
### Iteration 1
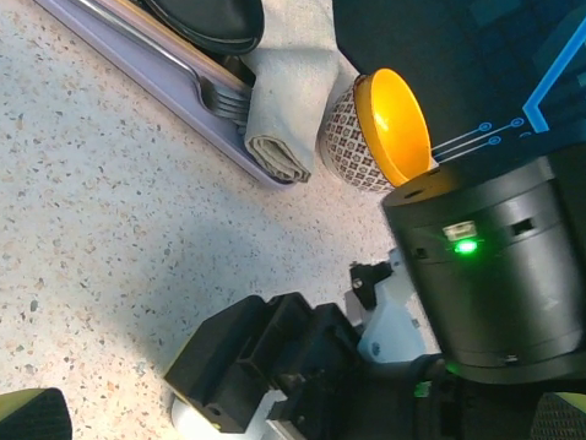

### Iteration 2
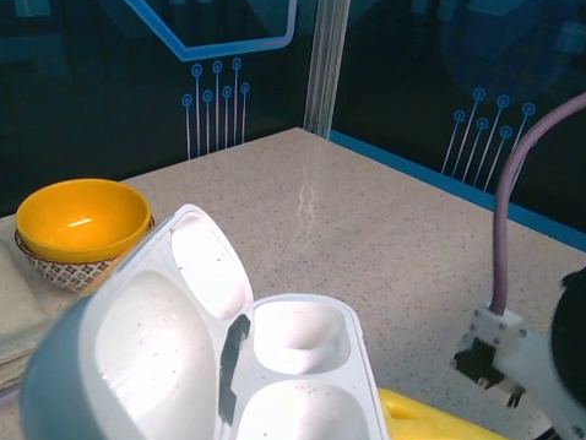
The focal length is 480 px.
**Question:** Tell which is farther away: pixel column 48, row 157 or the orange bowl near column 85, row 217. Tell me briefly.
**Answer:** It's pixel column 48, row 157.

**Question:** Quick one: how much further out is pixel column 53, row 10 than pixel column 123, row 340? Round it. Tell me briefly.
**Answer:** About 45 centimetres.

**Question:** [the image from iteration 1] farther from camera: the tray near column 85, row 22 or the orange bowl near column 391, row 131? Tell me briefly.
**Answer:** I'd go with the orange bowl.

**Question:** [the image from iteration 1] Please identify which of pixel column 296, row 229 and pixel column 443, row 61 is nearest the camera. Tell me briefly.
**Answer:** pixel column 296, row 229

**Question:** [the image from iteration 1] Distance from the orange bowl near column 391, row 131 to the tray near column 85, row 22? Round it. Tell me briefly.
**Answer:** ~30 centimetres

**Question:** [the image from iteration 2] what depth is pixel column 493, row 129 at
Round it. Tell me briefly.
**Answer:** 70 centimetres from the camera.

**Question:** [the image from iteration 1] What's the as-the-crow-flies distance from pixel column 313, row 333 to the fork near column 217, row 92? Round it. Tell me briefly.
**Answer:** About 22 centimetres apart.

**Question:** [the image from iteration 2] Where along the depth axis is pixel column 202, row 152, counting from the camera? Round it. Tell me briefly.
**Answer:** Around 74 centimetres.

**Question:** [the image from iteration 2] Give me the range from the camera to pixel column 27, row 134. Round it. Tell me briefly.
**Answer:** Somewhere near 53 centimetres.

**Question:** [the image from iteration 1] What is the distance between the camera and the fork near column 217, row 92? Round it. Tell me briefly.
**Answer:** Somewhere near 36 centimetres.

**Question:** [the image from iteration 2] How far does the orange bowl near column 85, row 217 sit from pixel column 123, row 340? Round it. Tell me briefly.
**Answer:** They're about 45 centimetres apart.

